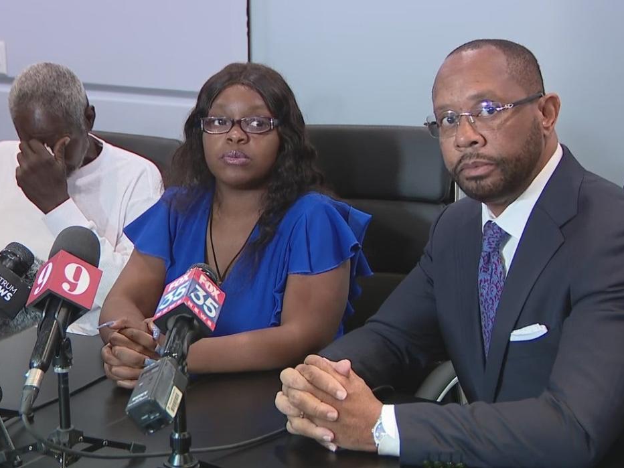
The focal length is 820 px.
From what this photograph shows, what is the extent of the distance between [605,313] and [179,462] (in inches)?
26.2

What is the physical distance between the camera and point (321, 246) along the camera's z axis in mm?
1806

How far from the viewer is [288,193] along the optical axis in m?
1.92

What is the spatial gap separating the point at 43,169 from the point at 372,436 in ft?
4.58

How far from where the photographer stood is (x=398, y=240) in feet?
7.16

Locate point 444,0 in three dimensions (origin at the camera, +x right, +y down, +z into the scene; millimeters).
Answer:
(425, -752, 2638)

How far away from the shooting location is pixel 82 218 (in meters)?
2.23

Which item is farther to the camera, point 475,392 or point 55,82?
point 55,82

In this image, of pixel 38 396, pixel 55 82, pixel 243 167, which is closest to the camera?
pixel 38 396

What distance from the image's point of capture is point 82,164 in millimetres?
2422

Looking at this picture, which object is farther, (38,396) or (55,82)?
(55,82)

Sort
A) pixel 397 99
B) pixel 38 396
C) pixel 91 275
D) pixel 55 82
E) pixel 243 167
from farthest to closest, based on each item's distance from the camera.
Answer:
1. pixel 397 99
2. pixel 55 82
3. pixel 243 167
4. pixel 38 396
5. pixel 91 275

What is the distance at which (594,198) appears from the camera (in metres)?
1.37

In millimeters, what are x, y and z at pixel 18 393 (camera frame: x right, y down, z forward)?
(-524, 284, 1454)

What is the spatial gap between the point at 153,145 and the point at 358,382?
1.44 meters

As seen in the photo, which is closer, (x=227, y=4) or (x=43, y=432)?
(x=43, y=432)

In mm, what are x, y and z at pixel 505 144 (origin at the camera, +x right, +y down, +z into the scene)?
(338, -156, 1431)

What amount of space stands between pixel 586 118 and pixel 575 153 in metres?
0.11

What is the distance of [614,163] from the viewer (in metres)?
2.49

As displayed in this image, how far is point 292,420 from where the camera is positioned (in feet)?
4.09

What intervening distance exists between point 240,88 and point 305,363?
2.60 ft

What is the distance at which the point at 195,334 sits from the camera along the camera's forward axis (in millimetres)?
1070

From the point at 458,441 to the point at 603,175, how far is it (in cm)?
158
